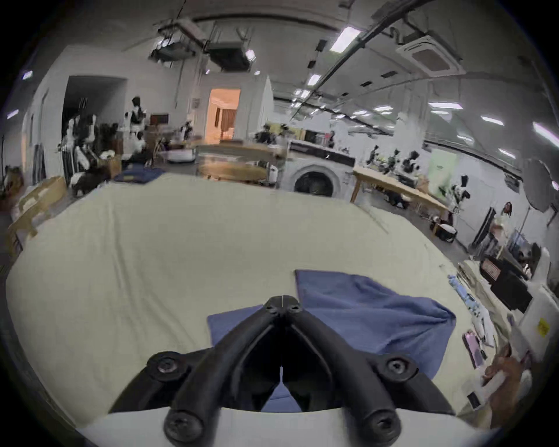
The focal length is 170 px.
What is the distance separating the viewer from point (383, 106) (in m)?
5.358

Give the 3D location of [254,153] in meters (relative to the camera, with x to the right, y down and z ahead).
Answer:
(-0.221, -0.609, 1.335)

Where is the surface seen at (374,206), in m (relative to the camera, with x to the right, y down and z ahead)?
(2.052, -0.377, 3.197)

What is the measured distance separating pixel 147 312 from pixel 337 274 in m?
0.423

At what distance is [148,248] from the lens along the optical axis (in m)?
0.334

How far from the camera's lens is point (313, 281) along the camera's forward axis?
0.361m

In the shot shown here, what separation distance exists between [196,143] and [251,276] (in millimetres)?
1378

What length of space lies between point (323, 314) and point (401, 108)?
781.6 centimetres

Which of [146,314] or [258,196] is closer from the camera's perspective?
[146,314]

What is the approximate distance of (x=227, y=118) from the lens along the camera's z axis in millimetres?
5154

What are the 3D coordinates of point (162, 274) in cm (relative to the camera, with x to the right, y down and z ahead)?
(-25.4, 10.9, 28.9)

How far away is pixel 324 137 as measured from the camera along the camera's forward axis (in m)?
1.585

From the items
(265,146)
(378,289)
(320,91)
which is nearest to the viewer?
(378,289)

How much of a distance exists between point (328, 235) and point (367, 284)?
0.243m

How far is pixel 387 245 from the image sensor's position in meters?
0.601

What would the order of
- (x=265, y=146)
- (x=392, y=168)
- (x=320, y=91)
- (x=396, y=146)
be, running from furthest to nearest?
1. (x=320, y=91)
2. (x=396, y=146)
3. (x=392, y=168)
4. (x=265, y=146)

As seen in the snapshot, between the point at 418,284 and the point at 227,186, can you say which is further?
the point at 227,186

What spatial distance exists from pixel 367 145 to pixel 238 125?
5590 millimetres

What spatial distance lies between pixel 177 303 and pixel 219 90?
6891 millimetres

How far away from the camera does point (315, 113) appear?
6402mm

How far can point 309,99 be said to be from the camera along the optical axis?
6243 mm

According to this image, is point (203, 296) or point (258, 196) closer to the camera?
point (203, 296)

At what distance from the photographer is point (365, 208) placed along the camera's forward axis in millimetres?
921
